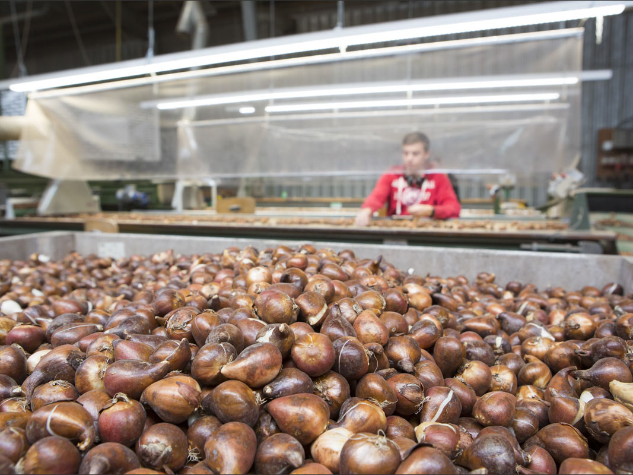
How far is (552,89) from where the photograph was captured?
4.78 metres

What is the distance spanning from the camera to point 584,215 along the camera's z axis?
153 inches

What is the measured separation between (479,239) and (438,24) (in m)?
1.66

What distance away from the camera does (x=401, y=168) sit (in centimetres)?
483

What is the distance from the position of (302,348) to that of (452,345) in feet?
1.58

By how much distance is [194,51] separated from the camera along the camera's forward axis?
375 centimetres

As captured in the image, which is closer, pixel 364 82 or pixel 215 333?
pixel 215 333

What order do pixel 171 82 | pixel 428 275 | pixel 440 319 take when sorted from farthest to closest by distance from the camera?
pixel 171 82, pixel 428 275, pixel 440 319

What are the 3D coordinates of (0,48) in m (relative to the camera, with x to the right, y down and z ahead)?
(-6.39, -3.81, 8.69)

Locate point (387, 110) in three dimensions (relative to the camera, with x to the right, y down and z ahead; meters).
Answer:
(0.94, -1.70, 5.72)

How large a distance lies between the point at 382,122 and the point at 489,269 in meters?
3.29

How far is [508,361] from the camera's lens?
136 centimetres

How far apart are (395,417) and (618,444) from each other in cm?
44

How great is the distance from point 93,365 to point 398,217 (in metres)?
3.69

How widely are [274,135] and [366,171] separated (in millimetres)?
1378

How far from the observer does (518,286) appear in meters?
2.42

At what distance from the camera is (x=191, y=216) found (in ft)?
17.6

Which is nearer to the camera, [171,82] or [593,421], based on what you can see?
[593,421]

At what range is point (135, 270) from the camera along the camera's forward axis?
282cm

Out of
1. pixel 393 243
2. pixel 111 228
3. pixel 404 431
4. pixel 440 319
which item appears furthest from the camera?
pixel 111 228

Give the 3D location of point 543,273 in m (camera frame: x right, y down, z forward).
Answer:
(1.36, 0.22, 2.57)

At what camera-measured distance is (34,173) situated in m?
5.54

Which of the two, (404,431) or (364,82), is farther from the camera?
(364,82)
